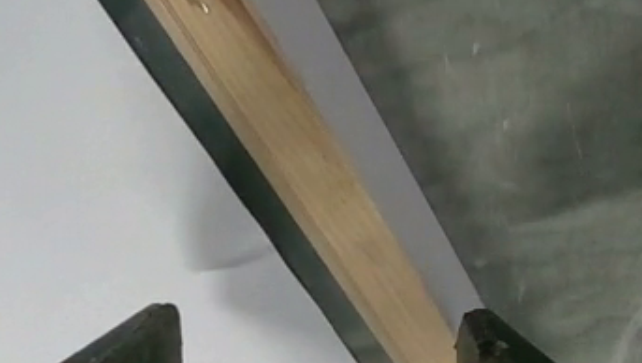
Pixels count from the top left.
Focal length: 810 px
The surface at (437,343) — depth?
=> 0.171 m
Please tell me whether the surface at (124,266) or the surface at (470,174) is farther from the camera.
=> The surface at (124,266)
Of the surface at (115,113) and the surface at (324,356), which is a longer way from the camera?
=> The surface at (324,356)
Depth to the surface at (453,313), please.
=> 0.168 m
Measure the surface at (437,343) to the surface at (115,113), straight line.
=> 0.081 m
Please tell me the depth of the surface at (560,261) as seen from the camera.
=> 0.166 m
